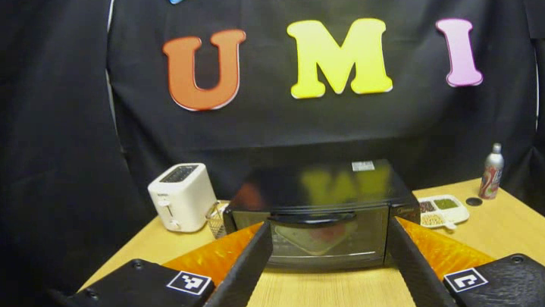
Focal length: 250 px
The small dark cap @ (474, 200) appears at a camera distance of 50 cm.
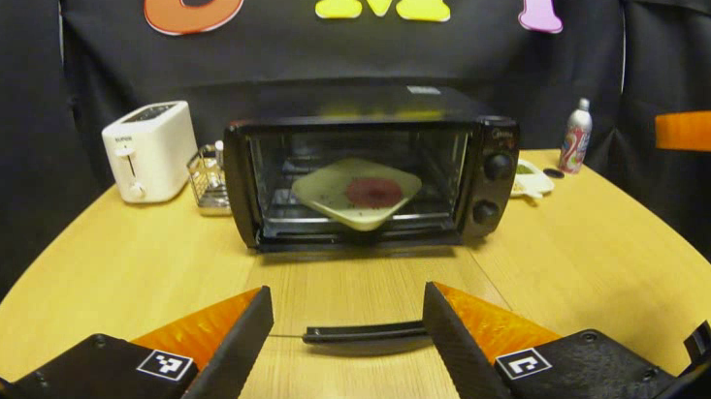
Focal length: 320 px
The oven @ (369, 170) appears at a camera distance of 44 cm.
